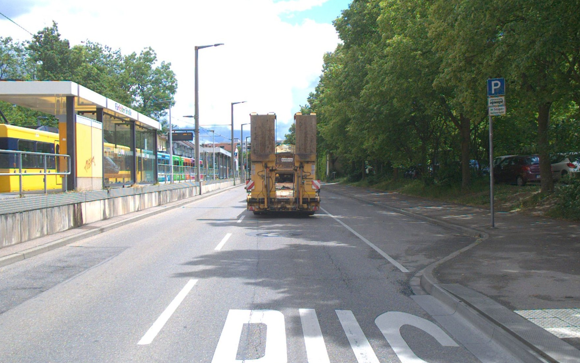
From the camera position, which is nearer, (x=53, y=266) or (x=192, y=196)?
(x=53, y=266)

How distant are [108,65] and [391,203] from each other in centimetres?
4722

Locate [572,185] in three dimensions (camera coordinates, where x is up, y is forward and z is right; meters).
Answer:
(-0.09, 14.74, 7.86)

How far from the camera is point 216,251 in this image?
10.9 metres

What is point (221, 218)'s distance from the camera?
59.7 ft

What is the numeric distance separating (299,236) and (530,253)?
5.54 metres

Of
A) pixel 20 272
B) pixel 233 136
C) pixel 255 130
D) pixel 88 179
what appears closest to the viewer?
pixel 20 272

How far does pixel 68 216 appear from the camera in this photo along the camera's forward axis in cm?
1289

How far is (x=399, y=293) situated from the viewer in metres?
7.16

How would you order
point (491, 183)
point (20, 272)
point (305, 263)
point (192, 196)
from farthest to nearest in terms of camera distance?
point (192, 196) → point (491, 183) → point (305, 263) → point (20, 272)

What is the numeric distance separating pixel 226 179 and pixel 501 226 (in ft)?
136

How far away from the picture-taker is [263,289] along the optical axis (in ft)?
23.9

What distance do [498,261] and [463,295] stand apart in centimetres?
264

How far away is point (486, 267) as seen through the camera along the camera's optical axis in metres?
8.03

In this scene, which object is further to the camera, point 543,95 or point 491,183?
point 491,183

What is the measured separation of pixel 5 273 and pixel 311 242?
6.31 meters

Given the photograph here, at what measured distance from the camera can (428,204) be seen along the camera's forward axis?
924 inches

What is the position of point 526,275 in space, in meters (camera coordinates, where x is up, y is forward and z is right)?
(-1.24, 7.34, 3.27)

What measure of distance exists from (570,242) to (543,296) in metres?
5.00

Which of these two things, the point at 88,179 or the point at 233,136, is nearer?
the point at 88,179

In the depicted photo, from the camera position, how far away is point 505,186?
81.5 feet

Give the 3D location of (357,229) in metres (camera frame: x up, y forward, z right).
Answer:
(-1.29, 14.89, 1.89)

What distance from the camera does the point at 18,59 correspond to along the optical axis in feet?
197
